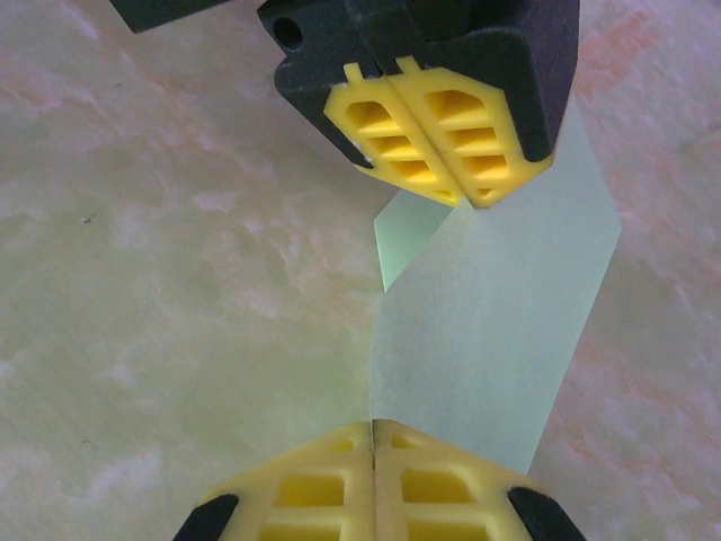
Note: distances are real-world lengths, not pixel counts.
### How far is the spot at pixel (572,395) from the spot at pixel (697,262)?
13.7 cm

### I'd like the distance from the camera to the spot at pixel (193,460).
11.8 cm

### Depth ordering question: the spot at pixel (150,118) in front of the spot at pixel (572,395) relative to the camera?
Yes

### Tell me which of the spot at pixel (697,262) and the spot at pixel (162,289) is more distant from the lens.
The spot at pixel (697,262)

